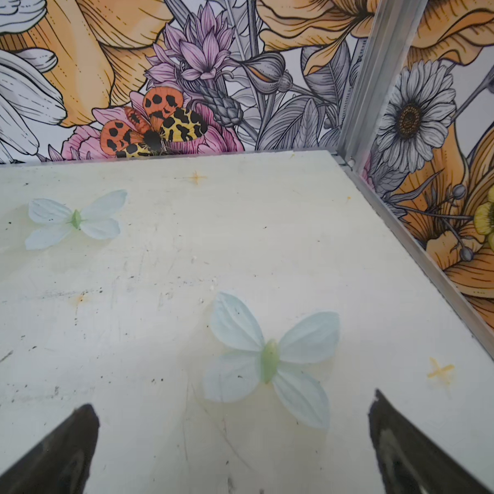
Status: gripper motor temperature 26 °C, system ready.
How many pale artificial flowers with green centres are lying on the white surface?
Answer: There are two pale artificial flowers on the white surface.
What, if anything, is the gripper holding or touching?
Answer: Nothing
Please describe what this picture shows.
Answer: The picture shows pale, four-petalled artificial flowers with green centres on a scuffed white surface, with dark gripper fingers in the foreground and walls covered in a colourful floral print with an orange and black butterfly behind.
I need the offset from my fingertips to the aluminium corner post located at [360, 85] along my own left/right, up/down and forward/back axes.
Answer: right 185 mm / up 117 mm / forward 392 mm
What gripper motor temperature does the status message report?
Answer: The reported gripper motor temperature is 26 °C.
